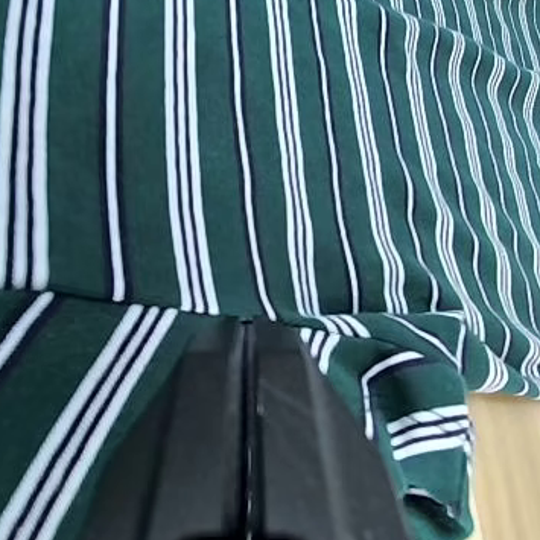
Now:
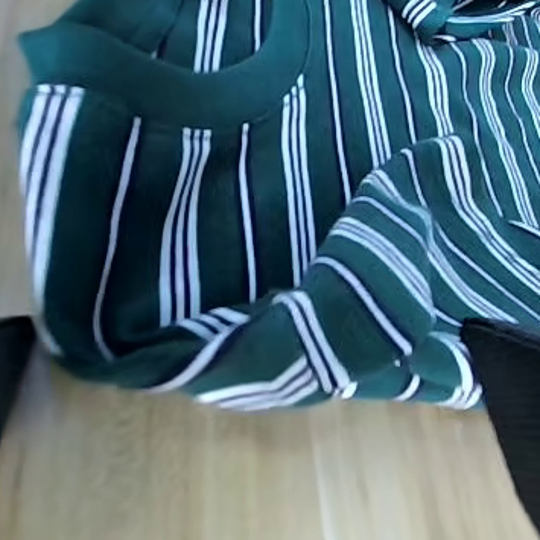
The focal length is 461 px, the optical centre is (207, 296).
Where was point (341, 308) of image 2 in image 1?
moved
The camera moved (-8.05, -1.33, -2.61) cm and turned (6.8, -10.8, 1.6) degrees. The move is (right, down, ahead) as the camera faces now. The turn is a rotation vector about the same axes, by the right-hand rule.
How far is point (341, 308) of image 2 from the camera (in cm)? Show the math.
Match in image 1: it moved, so can't triangulate
Depth by eye ≈ 10.7 cm
